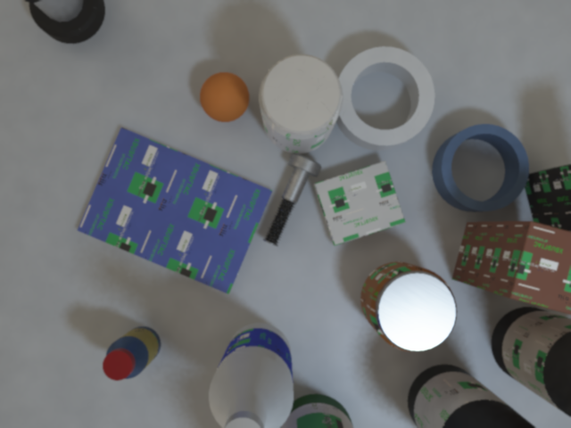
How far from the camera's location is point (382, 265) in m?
0.765

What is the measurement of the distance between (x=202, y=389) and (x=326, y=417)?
168 mm

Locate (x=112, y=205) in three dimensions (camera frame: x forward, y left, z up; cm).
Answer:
(76.2, 20.2, 1.0)

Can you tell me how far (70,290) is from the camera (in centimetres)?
77.0

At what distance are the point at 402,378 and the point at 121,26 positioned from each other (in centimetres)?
53.5

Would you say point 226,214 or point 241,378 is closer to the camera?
point 241,378

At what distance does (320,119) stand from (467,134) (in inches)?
7.84

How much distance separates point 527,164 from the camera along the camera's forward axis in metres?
0.725

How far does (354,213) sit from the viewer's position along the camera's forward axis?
0.744 meters

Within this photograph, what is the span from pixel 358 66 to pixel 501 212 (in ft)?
0.800

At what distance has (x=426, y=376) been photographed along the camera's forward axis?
0.744 metres

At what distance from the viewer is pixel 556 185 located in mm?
684

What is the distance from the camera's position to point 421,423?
2.261ft

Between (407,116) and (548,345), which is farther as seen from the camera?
(407,116)

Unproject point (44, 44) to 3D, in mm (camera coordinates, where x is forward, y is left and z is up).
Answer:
(775, 287, 202)

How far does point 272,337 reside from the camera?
69.2 centimetres

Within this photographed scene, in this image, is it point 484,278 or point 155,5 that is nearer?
point 484,278
